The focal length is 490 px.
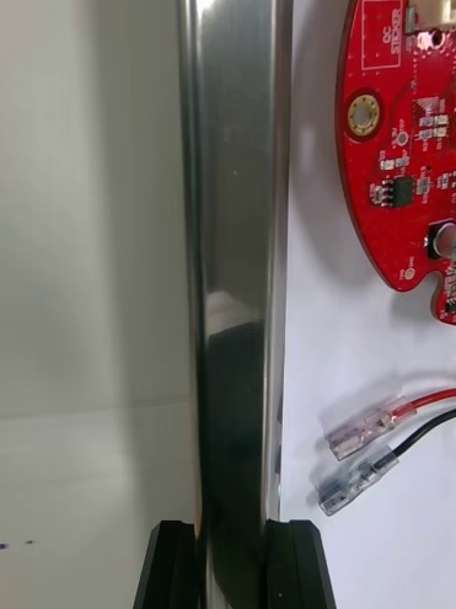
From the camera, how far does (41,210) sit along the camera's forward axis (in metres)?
0.090

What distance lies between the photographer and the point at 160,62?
0.085m

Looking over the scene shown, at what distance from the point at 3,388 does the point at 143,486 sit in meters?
0.042

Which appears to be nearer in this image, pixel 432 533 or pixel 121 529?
pixel 121 529

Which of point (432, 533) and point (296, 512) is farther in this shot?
point (432, 533)

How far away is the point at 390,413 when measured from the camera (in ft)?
0.422

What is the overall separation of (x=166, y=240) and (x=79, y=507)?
6.9 centimetres

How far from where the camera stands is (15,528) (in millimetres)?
116

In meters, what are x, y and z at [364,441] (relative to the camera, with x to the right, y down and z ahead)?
(0.036, 0.036, 0.129)

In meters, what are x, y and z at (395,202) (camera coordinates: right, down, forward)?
(0.036, -0.022, 0.103)

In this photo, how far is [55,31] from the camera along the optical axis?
0.079 metres

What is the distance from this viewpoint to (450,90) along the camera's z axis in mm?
96

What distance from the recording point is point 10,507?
11.3 centimetres

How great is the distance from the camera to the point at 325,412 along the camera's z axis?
0.412 feet

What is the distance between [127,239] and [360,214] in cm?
4.9

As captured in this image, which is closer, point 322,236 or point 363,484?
point 322,236

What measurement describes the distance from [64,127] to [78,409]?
5.9 cm
